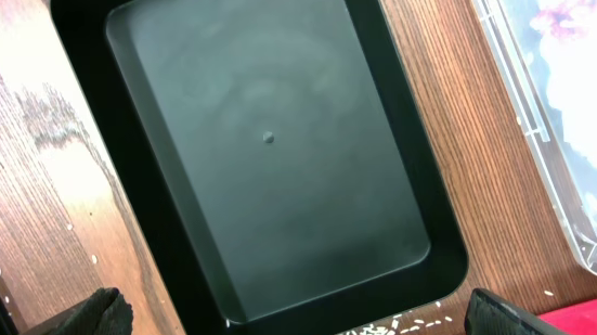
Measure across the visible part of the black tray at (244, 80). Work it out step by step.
Physical size ~ 19.3 cm
Edge pixels: (124, 187), (406, 86)
Size in the image = sqrt((406 - 124)**2 + (187 - 86)**2) = 300 px
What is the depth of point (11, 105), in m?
0.26
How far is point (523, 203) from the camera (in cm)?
25.4
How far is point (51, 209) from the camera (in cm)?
27.1
